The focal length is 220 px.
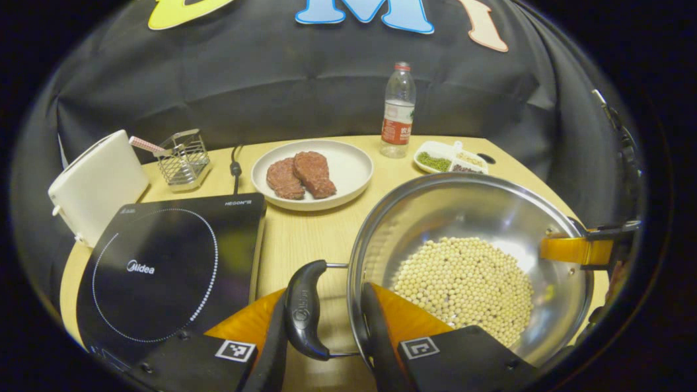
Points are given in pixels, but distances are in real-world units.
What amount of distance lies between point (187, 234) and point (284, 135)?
39.0 centimetres

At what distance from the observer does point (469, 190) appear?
9.27 inches

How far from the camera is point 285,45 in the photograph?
349 millimetres

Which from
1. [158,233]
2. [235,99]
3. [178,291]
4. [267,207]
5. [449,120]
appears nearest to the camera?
[178,291]

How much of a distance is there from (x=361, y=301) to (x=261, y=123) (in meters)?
0.497

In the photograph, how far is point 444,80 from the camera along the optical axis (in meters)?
0.455

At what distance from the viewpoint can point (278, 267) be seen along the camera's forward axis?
0.743ft

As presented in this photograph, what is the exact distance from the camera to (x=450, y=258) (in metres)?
0.225

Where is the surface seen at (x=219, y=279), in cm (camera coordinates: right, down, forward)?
(-11.1, 8.5, 14.7)

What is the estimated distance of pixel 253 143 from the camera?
1.615 ft

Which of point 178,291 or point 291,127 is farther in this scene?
point 291,127

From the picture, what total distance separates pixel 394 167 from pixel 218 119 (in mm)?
442

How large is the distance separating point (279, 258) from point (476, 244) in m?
0.255

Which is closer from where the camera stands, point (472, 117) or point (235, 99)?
point (235, 99)

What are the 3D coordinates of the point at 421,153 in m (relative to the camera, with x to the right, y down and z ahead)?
(0.163, -0.106, 0.435)

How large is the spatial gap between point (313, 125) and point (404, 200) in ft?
1.262

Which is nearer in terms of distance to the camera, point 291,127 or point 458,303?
point 458,303

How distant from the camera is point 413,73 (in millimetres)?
435

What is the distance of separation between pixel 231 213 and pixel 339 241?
0.141 m

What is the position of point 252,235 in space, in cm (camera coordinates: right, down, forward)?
(-9.8, 4.6, 19.6)

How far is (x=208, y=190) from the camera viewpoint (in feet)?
1.118

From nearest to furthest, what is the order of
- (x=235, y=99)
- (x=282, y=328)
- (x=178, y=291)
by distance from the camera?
(x=282, y=328) < (x=178, y=291) < (x=235, y=99)

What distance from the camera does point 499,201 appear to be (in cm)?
23.1
